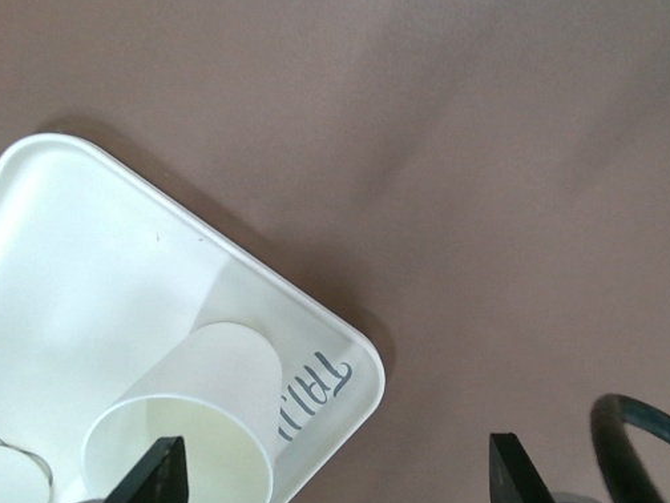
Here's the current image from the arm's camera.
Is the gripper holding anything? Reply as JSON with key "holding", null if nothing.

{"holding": null}

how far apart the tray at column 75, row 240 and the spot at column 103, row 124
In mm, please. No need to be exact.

about 61mm

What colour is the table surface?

Greyish brown

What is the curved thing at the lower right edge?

It is a black cable or tube.

